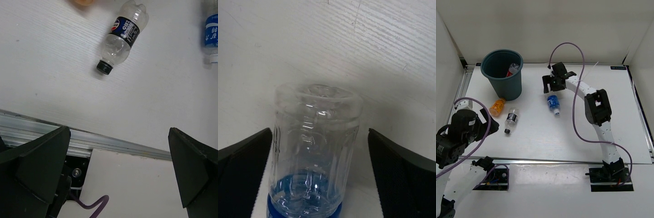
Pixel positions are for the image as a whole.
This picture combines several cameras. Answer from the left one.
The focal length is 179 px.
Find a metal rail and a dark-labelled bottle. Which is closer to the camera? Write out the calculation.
Metal rail: pixel (119, 146), depth ≈ 43.1 cm
Dark-labelled bottle: pixel (119, 38), depth ≈ 34.3 cm
Compare the depths: 34.3 < 43.1
Closer: dark-labelled bottle
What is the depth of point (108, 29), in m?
0.388
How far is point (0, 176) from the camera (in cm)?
7.0
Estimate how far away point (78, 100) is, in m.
0.384
